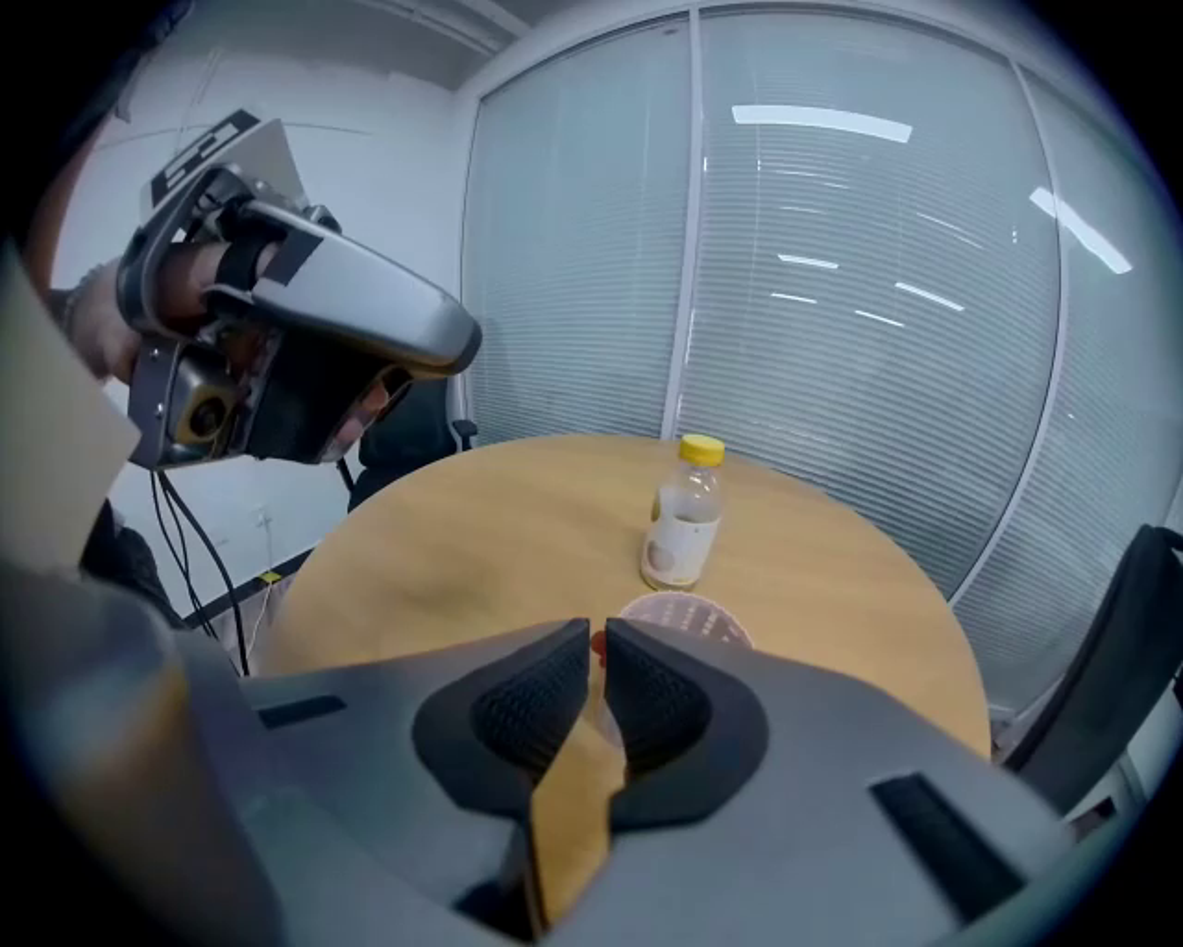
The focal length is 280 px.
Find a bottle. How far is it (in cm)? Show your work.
Position in the image: (688, 504)
Endpoints: (653, 505), (719, 521)
Span in the image = sqrt((719 - 653)**2 + (521 - 505)**2) = 68 px
Real span ~ 6.7 cm
Depth = focal length * real span / span in the image = 280 * 6.7 / 68 = 27.6 cm
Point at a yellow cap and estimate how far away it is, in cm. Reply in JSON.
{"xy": [695, 448], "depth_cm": 24.0}
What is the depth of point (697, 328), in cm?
72.3
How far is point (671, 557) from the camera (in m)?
0.273
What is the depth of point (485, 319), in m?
1.163
